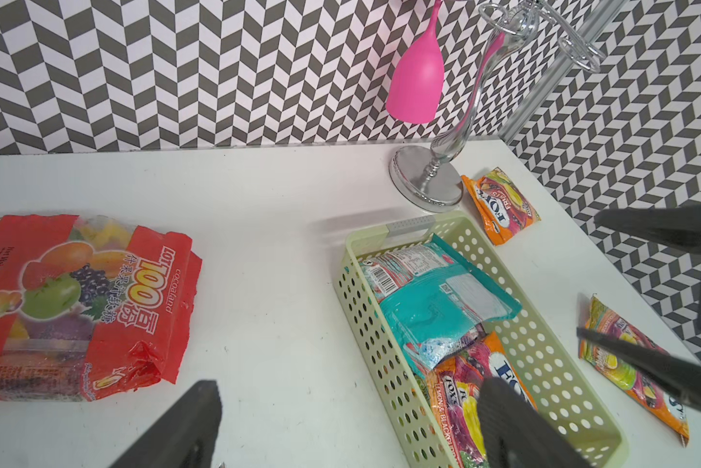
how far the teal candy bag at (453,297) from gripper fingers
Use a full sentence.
The straight-line distance between the gripper tips and the teal candy bag at (453,297) is 33.3 cm.
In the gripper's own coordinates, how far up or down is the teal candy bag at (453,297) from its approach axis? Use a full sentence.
In the tool frame, the vertical correction needed to align with the teal candy bag at (453,297) is 18.5 cm down.
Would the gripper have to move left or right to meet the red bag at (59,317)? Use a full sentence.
To center on the red bag at (59,317), the arm must translate left.
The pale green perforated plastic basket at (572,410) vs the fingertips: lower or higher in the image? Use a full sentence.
In the image, the pale green perforated plastic basket at (572,410) appears lower than the fingertips.
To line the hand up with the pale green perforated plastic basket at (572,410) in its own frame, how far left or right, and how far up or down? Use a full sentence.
In the gripper's frame, pointing the fingers straight at the pale green perforated plastic basket at (572,410) calls for a shift of 27.5 cm to the right and 28.0 cm down.
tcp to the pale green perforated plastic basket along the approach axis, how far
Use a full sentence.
Moving straight along its axis, the tool tip reaches the level of the pale green perforated plastic basket after 16.7 cm.
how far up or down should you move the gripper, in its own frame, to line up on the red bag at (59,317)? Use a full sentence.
For the arm to point straight at the red bag at (59,317), its up/down shift in gripper coordinates is 11.0 cm down.
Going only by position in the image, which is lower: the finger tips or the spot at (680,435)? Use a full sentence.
In the image, the spot at (680,435) appears lower than the finger tips.
